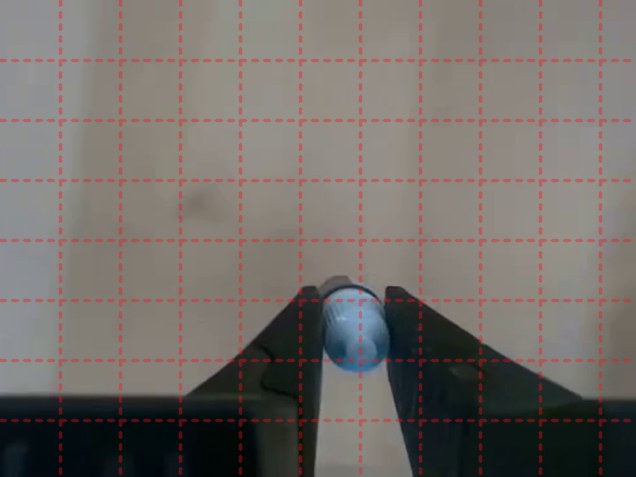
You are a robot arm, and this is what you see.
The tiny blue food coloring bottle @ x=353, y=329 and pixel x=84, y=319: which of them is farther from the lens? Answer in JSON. {"answer": "pixel x=84, y=319"}
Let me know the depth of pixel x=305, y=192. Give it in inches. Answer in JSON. {"answer_in": 7.3}
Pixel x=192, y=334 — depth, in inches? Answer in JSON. {"answer_in": 7.1}
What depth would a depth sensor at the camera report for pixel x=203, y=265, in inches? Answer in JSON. {"answer_in": 7.1}
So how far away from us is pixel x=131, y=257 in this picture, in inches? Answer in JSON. {"answer_in": 7.0}
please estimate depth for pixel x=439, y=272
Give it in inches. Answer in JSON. {"answer_in": 7.5}
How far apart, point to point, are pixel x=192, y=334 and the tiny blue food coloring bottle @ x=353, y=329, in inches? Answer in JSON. {"answer_in": 4.3}
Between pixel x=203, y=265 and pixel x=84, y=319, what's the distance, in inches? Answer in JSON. {"answer_in": 2.1}
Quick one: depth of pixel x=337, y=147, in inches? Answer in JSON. {"answer_in": 7.3}
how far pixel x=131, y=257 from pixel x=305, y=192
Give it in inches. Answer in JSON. {"answer_in": 3.1}
